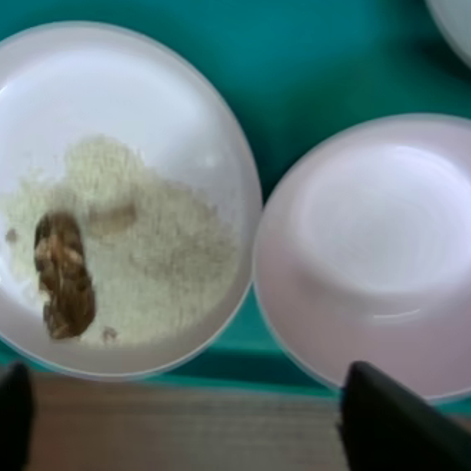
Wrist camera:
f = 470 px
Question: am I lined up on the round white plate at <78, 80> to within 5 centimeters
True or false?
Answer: False.

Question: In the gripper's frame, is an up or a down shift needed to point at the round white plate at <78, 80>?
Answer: up

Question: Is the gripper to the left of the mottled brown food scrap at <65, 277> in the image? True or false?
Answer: False.

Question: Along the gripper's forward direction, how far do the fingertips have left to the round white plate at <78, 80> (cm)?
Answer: 17.8

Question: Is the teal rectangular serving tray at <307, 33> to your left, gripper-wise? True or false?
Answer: False.

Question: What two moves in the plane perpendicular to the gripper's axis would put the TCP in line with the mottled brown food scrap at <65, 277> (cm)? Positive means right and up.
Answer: (-6.6, -6.2)

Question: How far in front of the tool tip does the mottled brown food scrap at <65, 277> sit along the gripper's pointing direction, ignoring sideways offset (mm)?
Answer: 141

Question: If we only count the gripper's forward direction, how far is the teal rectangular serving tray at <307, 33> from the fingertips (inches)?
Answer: 6.4

